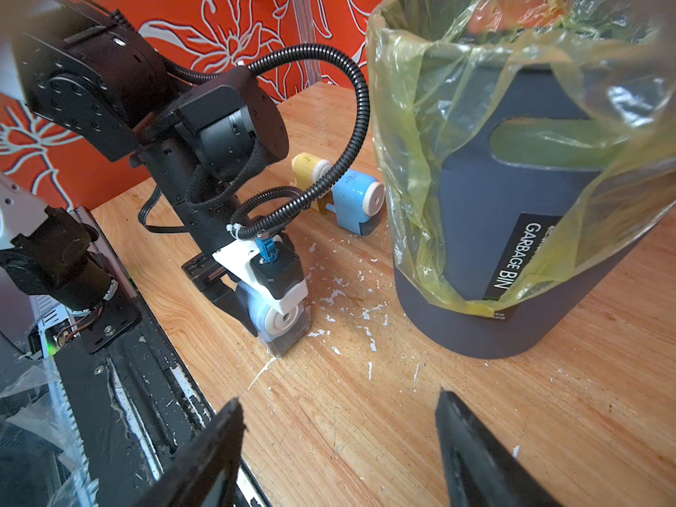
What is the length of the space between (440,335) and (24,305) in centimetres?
64.4

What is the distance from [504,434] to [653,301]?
0.242m

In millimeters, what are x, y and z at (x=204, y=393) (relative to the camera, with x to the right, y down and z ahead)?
(-156, 154, 338)

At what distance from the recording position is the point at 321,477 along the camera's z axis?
0.897 feet

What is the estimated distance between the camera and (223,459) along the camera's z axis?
76mm

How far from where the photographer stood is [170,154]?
0.237 metres

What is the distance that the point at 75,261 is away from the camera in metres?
0.389

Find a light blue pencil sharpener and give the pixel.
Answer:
[279,316]

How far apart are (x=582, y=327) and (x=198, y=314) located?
1.598 feet

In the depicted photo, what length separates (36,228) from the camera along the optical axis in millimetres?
348

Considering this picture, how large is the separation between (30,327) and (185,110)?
47.1 cm

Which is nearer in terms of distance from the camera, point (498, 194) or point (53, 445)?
point (498, 194)

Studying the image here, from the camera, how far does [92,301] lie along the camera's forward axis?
424mm

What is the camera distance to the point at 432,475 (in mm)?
262

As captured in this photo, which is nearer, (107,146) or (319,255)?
(107,146)

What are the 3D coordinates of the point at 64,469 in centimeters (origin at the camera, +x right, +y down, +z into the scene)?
(-29.1, 21.5, 31.0)

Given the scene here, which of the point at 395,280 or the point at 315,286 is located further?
the point at 315,286

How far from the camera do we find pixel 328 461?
28.1cm
